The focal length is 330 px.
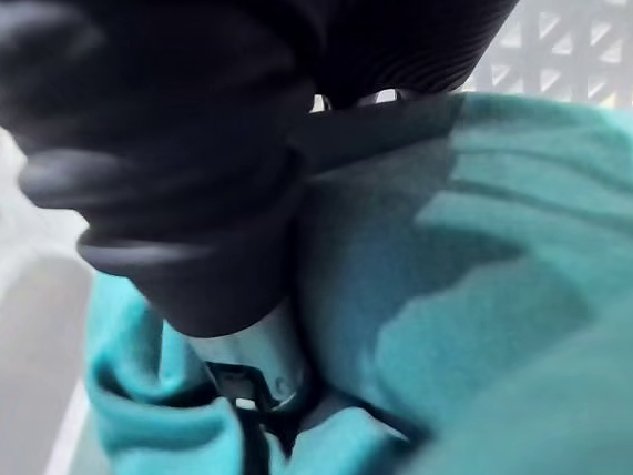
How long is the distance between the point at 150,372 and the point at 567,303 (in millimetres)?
85

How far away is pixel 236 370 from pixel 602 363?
0.06m

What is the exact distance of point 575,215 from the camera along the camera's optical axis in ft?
0.20

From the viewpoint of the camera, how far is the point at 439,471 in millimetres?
47

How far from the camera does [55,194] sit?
4.4 cm

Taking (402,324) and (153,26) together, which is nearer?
(153,26)

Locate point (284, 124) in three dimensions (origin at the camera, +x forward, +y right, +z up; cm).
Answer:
(4.9, -0.5, 1.6)

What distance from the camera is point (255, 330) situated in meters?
0.06

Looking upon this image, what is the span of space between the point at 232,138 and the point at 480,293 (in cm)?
4.7

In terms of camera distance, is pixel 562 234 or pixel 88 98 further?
pixel 562 234

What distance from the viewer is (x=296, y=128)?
0.08 meters

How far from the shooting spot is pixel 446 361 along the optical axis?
0.187 feet

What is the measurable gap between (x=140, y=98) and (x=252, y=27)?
0.047 feet

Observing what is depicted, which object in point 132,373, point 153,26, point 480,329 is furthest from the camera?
point 132,373

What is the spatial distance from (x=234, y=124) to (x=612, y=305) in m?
0.06

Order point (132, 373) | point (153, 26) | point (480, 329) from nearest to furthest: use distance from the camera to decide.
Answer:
point (153, 26)
point (480, 329)
point (132, 373)

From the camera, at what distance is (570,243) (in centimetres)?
5.7

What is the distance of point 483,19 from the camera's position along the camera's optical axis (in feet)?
0.23

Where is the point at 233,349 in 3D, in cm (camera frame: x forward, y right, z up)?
(6.6, -1.7, -2.3)

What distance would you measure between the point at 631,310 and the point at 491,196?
0.03 metres

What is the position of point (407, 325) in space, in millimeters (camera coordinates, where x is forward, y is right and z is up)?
(61, 16, -16)

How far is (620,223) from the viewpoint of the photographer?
5.8 centimetres

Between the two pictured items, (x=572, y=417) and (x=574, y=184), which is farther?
(x=574, y=184)
